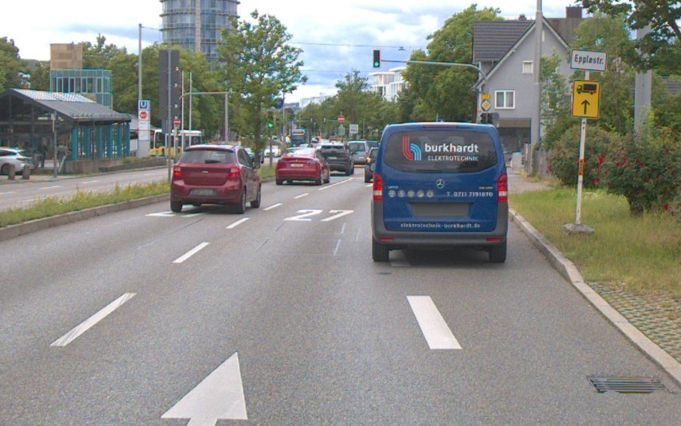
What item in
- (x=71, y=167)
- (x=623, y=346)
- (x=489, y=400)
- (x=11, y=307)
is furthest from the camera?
(x=71, y=167)

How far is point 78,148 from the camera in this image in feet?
201

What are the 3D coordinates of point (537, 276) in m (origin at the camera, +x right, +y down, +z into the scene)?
(2.41, 0.75, 13.17)

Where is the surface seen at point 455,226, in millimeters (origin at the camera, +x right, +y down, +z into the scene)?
(1480, 155, 13806)

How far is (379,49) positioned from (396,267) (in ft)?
141

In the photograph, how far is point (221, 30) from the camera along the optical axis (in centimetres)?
5045

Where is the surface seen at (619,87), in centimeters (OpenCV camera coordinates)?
(1268, -543, 4828)

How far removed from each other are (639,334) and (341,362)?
2718 mm

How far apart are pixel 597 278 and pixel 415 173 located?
268cm

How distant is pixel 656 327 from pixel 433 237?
4.72m

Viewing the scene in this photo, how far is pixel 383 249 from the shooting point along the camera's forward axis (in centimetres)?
1449

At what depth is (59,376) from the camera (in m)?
7.32

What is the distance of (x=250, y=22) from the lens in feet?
165

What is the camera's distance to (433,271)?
45.1 feet

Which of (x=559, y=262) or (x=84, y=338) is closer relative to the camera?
(x=84, y=338)

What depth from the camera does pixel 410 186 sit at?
13.8m

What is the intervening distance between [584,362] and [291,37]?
1759 inches

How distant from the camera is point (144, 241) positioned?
57.4 ft

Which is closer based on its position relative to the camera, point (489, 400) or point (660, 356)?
point (489, 400)

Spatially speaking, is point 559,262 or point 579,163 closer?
point 559,262

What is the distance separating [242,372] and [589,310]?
13.6ft

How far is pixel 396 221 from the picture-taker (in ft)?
45.5

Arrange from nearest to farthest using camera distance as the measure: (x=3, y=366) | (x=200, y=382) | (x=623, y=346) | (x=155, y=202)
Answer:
1. (x=200, y=382)
2. (x=3, y=366)
3. (x=623, y=346)
4. (x=155, y=202)
